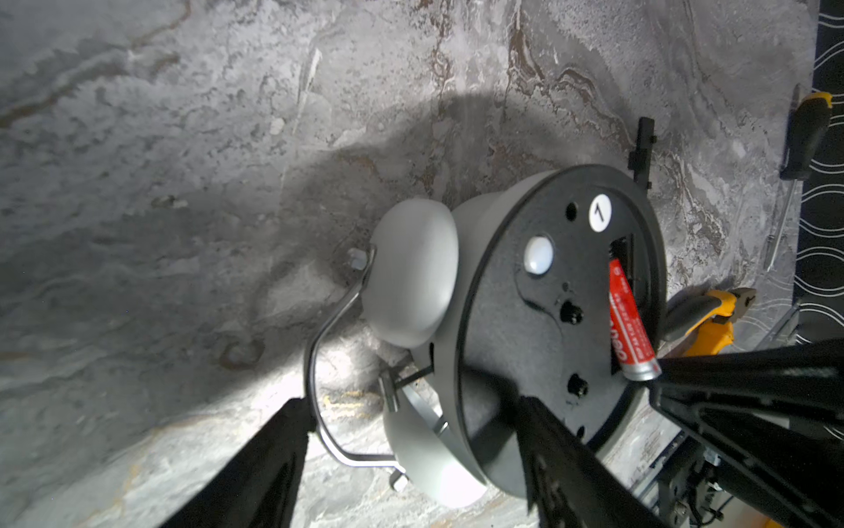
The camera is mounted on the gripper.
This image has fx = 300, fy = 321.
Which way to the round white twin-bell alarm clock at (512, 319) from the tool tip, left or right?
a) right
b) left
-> a
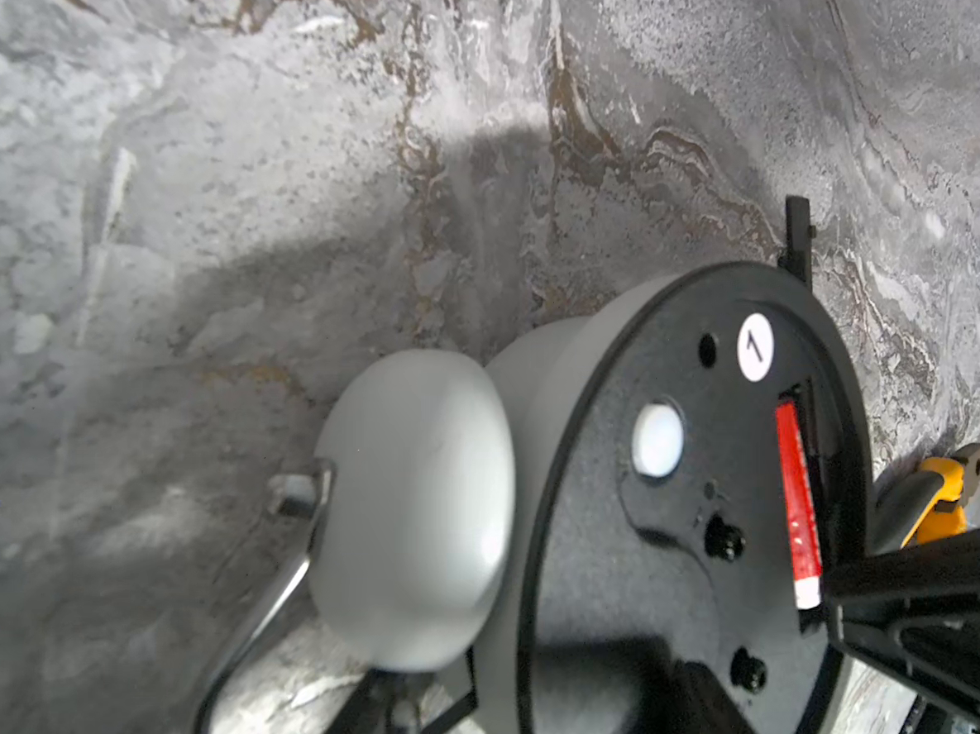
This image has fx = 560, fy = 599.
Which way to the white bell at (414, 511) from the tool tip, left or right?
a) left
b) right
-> a
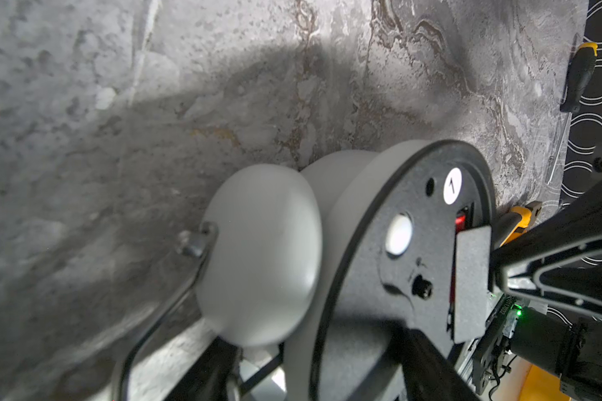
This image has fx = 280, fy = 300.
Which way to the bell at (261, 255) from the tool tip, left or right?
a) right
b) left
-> b
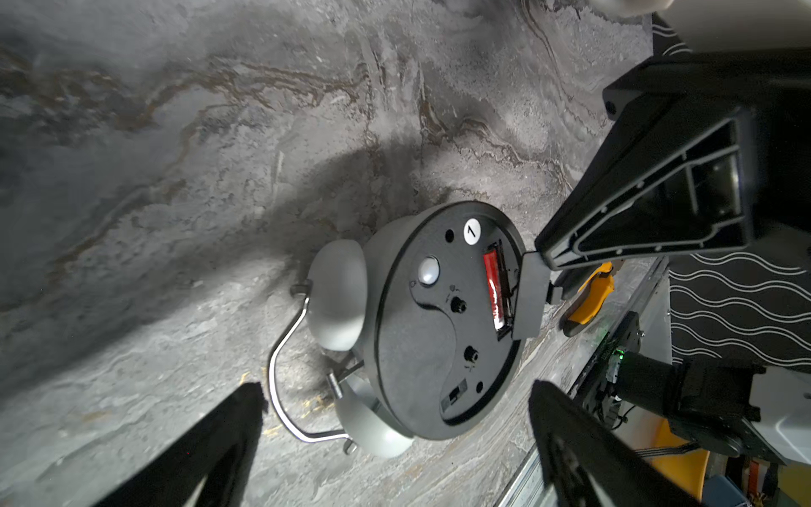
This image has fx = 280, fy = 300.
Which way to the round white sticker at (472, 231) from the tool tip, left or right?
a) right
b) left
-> a
